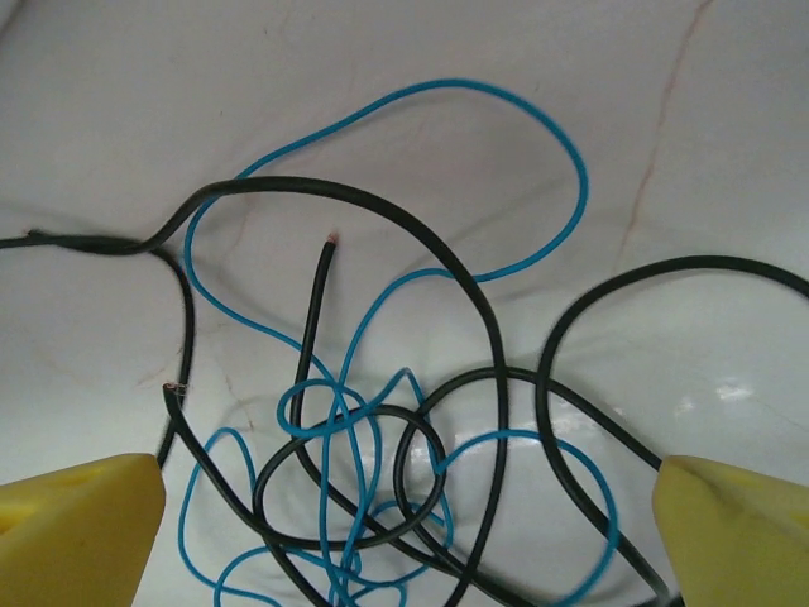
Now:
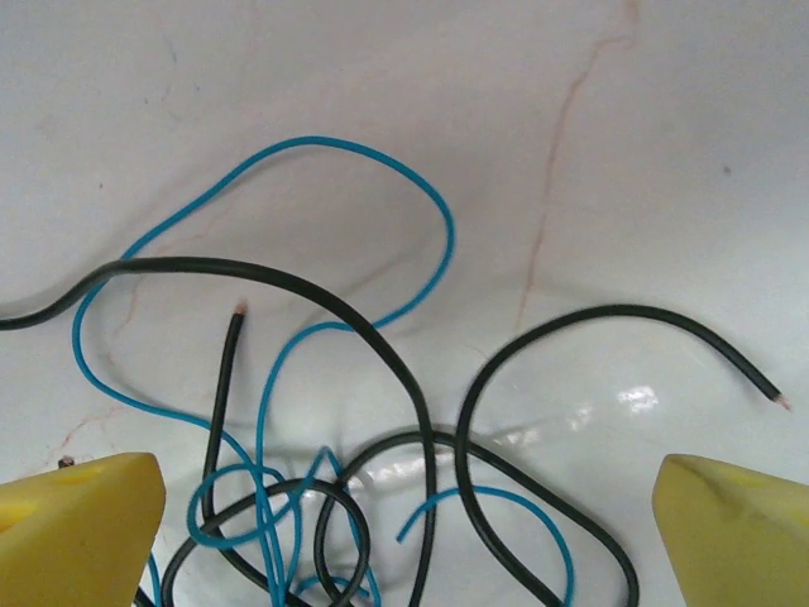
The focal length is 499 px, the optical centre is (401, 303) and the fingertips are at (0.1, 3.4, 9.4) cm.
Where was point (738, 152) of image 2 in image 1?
out of view
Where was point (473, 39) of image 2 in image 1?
out of view
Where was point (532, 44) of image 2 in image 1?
out of view
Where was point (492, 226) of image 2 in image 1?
[598, 160]
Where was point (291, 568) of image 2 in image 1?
[371, 491]
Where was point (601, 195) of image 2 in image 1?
[719, 130]
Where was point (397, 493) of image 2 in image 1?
[476, 427]
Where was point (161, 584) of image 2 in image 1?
[255, 488]
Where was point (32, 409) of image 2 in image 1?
[151, 320]
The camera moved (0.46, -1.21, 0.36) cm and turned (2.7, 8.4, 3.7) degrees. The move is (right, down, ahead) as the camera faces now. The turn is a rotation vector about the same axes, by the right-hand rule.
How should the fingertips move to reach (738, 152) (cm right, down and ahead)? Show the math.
Match in image 1: out of view, so can't triangulate
Depth by eye ≈ 11.8 cm
Right of the camera = (x − centre x) × depth ÷ focal length = (738 − 401) × 11.8 ÷ 499 = 8.0 cm
Down from the camera = (y − centre y) × depth ÷ focal length = (152 − 303) × 11.8 ÷ 499 = -3.6 cm
From the fingertips = (right, down, depth) − fingertips = (8.0, -3.6, 11.8) − (0.1, 3.4, 9.4) = (7.9, -7.0, 2.4) cm
Is that point where the fingertips would close? no
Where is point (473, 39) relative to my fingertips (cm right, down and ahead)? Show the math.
Match in image 1: out of view, so can't triangulate
Depth by eye ≈ 11.6 cm
Right of the camera = (x − centre x) × depth ÷ focal length = (473 − 401) × 11.6 ÷ 499 = 1.7 cm
Down from the camera = (y − centre y) × depth ÷ focal length = (39 − 303) × 11.6 ÷ 499 = -6.1 cm
From the fingertips = (right, down, depth) − fingertips = (1.7, -6.1, 11.6) − (0.1, 3.4, 9.4) = (1.6, -9.5, 2.2) cm
Is that point where the fingertips would close? no
